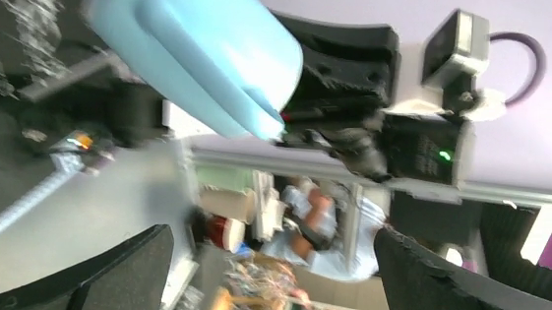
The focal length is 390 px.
Sideways move to line up with the light-blue mug at (176, 17), please. Use inches. A rough figure will do. Answer in JSON. Use signs: + is right.
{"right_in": -2}

In the direction the gripper is pointing, how far off is the light-blue mug at (176, 17) (inches)? A rough figure will do. Answer in JSON.
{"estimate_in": 4}

